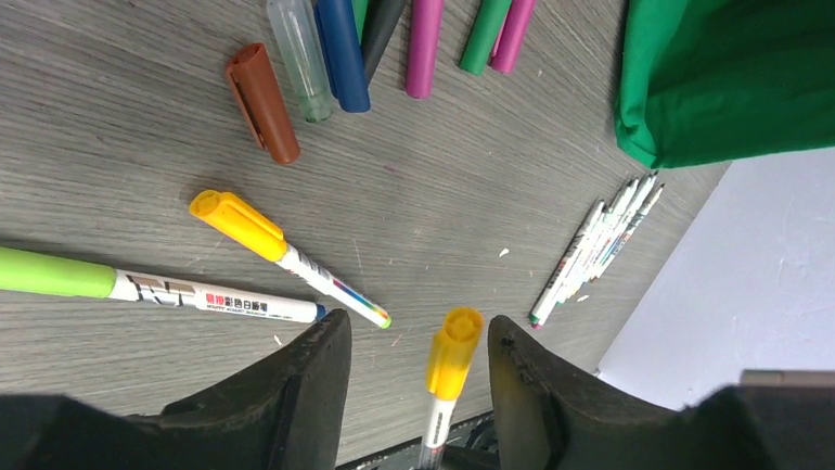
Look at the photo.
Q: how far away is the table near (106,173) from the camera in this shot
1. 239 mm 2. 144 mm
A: 2. 144 mm
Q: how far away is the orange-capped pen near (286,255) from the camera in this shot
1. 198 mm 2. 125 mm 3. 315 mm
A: 1. 198 mm
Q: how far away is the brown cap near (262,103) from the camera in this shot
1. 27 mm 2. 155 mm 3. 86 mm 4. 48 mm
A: 2. 155 mm
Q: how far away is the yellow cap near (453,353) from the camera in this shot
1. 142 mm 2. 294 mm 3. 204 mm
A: 1. 142 mm
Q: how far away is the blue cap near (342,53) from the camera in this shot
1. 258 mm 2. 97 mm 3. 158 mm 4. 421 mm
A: 3. 158 mm
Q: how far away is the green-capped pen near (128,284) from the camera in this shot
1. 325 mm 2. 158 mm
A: 2. 158 mm
